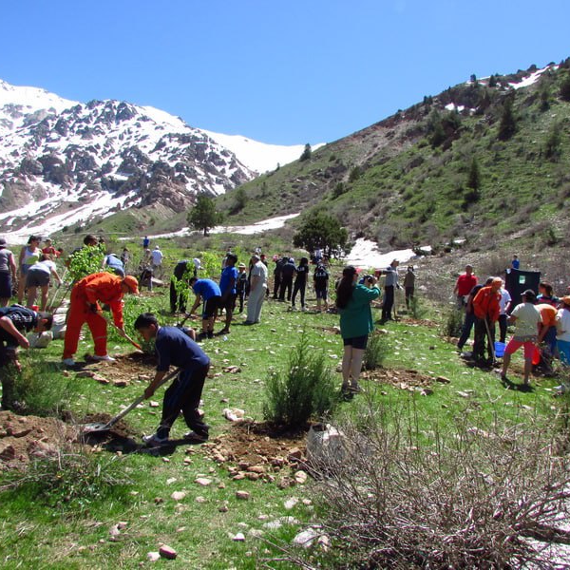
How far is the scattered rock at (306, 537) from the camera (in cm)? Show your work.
Edge pixels: (296, 546), (316, 528)
Physical size ≈ 18.0 cm
Size in pixels = √((316 - 296)² + (546 - 528)²) = 27 px
Focal length ≈ 470 px
Depth = focal length × physical size / size in pixels = 470 × 18.0 / 27 = 313.3 cm
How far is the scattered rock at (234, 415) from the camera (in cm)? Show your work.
Edge pixels: (222, 414), (245, 414)
Physical size ≈ 27.8 cm
Size in pixels = 245 - 222 = 23 px
Depth = focal length × physical size / size in pixels = 470 × 27.8 / 23 = 568.1 cm
